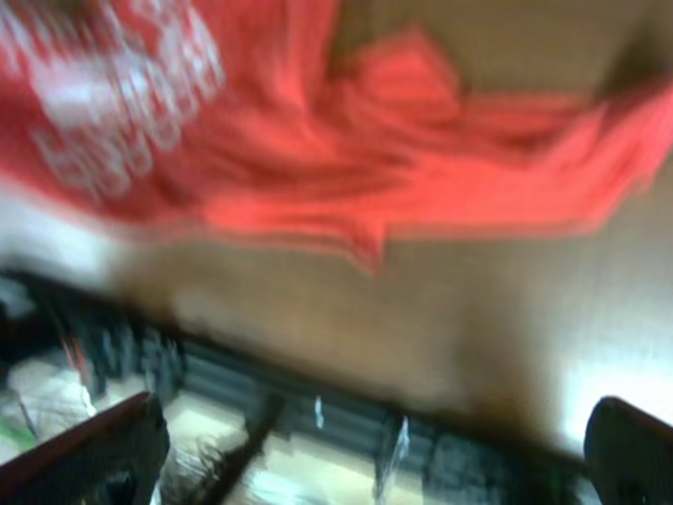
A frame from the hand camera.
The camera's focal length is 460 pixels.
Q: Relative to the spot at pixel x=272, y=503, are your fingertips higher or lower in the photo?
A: Higher
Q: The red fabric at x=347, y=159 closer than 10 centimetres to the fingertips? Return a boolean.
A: False
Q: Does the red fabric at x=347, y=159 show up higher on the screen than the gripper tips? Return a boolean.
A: True
